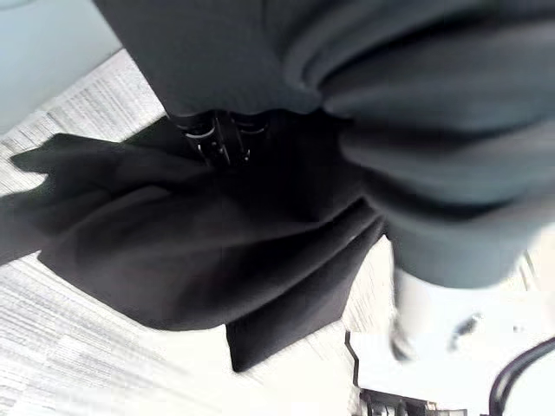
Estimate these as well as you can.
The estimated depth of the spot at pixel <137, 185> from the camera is 164 mm.
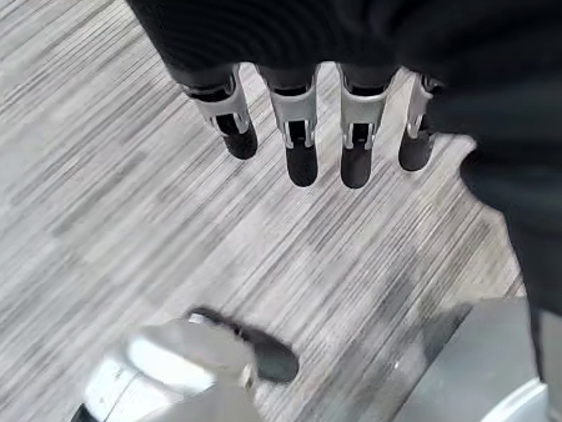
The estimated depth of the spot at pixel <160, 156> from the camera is 646 mm.
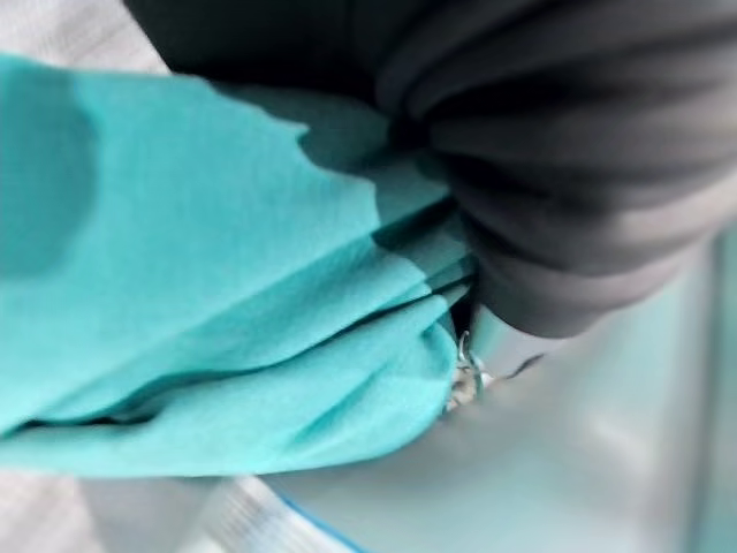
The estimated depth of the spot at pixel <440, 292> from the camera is 78 mm.
